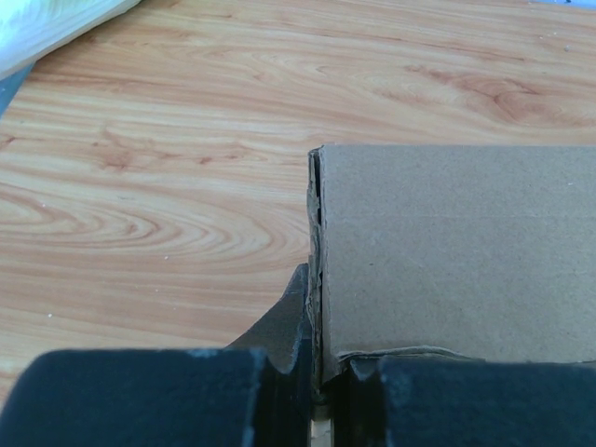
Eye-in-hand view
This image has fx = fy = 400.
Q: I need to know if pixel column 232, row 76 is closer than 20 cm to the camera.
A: No
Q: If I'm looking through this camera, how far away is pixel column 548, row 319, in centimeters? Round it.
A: 8 cm
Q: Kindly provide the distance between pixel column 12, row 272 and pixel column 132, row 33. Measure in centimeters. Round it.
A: 24 cm
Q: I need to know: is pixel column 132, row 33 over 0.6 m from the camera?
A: No
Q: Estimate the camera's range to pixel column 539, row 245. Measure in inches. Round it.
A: 3 in
